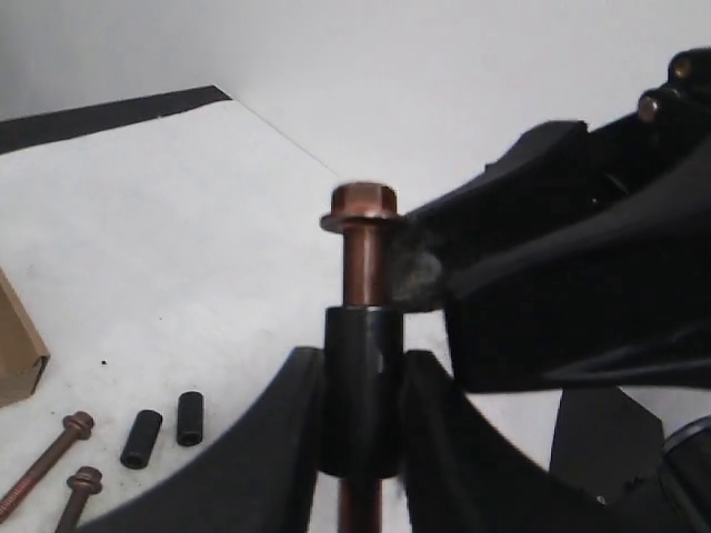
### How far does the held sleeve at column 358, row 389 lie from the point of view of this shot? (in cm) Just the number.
10.8

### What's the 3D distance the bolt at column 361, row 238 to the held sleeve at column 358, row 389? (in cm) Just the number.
3.2

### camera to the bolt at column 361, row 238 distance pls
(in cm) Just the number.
12.0

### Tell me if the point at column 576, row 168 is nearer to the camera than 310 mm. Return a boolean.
True

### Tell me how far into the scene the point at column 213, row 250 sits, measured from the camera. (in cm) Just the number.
54.7

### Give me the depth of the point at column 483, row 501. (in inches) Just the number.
2.6

